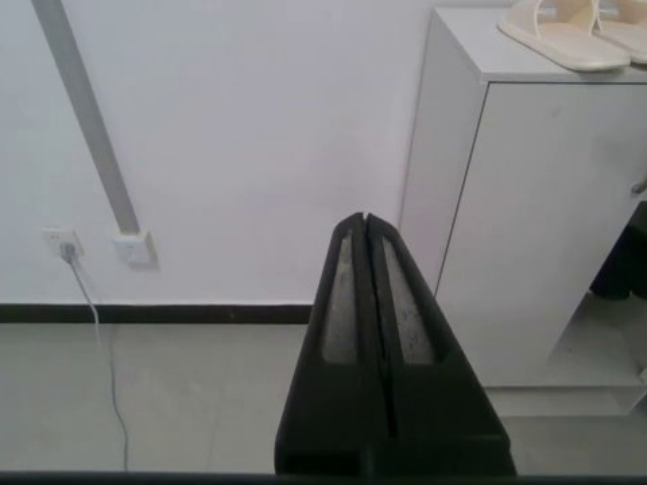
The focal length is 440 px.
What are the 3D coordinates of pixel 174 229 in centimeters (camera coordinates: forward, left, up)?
(80.8, 27.3, 2.4)

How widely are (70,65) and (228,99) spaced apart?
0.218m

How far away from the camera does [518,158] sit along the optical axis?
450 mm

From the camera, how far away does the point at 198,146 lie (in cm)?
70.3

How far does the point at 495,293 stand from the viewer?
0.593 meters

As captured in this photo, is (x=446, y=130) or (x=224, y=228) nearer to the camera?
(x=446, y=130)

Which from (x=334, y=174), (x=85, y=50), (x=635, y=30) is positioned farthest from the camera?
(x=334, y=174)

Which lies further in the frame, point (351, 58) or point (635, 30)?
point (351, 58)

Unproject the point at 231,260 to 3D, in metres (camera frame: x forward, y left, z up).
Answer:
(0.863, 0.181, -0.036)

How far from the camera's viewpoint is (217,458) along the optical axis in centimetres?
78.9

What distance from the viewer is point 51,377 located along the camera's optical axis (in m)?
0.882

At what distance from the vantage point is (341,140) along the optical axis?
0.706 metres

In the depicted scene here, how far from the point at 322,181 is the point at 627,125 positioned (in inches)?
17.43

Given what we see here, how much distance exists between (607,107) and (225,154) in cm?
52.4

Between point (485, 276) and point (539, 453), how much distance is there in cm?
47.4

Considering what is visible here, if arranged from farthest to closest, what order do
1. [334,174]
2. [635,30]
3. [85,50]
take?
[334,174] → [85,50] → [635,30]

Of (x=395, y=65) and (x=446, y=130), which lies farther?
(x=395, y=65)

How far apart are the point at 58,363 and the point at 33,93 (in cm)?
55.0

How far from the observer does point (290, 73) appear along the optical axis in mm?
637

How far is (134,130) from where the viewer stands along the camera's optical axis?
0.681 m

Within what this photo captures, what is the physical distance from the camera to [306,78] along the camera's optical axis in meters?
0.642

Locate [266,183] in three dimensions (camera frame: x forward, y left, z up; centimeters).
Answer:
(75.3, 9.8, 10.0)

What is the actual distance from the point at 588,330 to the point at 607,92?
0.589 meters
